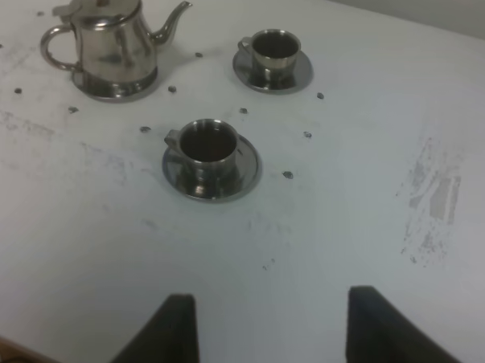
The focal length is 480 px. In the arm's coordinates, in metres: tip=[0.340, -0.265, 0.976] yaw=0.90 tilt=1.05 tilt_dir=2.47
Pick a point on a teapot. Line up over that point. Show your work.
Teapot: at (113, 42)
Where the gripper would land: below the picture
Error right in the picture ≈ -0.138 m
Error up in the picture ≈ 0.373 m
Picture right, in the arm's axes = (cos(yaw), sin(yaw)) = (cos(0.90), sin(0.90)) = (0.622, 0.783)
Picture up, in the arm's axes = (-sin(yaw), cos(yaw)) = (-0.783, 0.622)
Move = error right × picture right + error up × picture up = -0.138 × (0.622, 0.783) + 0.373 × (-0.783, 0.622) = (-0.378, 0.124) m
Goal = tip + move = (0.340, -0.265) + (-0.378, 0.124) = (-0.038, -0.141) m
Length of the move = √((-0.378)² + 0.124²) = 0.398 m
Already lined up (within 0.02 m)? 0.398 ≥ 0.02, so no
